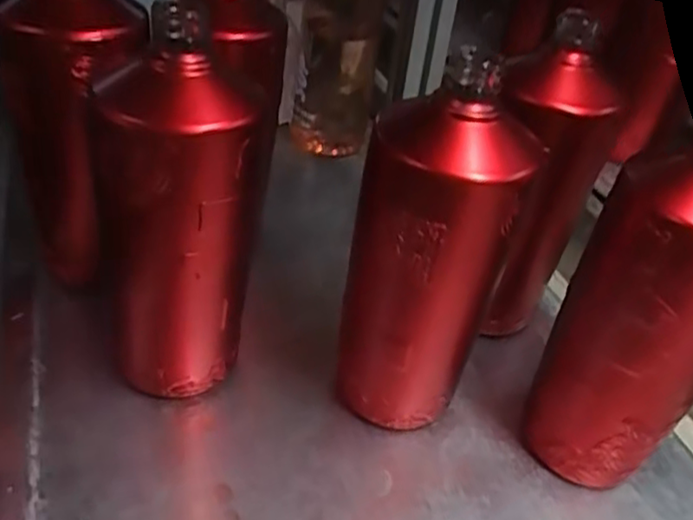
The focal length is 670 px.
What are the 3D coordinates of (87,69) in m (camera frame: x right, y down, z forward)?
(-0.154, -0.113, 0.397)

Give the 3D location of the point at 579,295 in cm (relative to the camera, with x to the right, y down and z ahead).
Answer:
(12.6, 1.9, 36.1)

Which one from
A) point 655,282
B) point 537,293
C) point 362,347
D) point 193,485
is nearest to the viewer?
point 655,282

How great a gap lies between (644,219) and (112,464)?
30.0 cm

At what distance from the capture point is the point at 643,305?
326 mm

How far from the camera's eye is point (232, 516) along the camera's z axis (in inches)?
13.77

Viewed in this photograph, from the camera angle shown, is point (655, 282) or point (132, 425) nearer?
point (655, 282)

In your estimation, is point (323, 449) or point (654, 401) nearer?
point (654, 401)

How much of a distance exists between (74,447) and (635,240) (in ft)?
1.023

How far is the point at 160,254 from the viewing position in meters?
0.468

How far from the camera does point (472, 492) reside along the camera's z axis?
0.382 m

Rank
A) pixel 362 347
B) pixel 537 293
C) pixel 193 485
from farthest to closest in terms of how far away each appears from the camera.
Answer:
1. pixel 537 293
2. pixel 362 347
3. pixel 193 485

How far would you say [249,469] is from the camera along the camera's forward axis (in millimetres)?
371

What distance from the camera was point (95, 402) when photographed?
0.392 m

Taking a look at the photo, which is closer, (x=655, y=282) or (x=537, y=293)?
(x=655, y=282)

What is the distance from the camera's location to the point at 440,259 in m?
0.327

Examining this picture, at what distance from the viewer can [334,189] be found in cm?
64.3

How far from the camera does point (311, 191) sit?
0.678 m

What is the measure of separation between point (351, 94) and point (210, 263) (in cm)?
42.6

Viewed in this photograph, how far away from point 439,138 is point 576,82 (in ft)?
0.438

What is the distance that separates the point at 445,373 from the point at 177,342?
0.155 metres

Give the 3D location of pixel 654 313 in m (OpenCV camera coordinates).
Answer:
(0.148, 0.026, 0.322)

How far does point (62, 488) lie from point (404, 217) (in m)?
0.223
